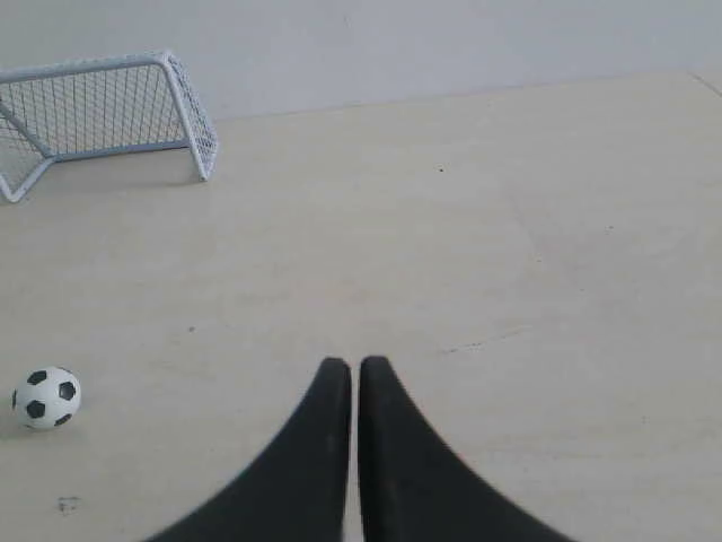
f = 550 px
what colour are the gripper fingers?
black
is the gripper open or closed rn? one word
closed
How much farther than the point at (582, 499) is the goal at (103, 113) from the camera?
37.9 cm
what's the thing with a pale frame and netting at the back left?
a small soccer goal
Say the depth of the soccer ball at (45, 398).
31.3 cm
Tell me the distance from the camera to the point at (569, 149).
52.4 cm
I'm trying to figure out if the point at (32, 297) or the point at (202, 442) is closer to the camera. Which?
the point at (202, 442)
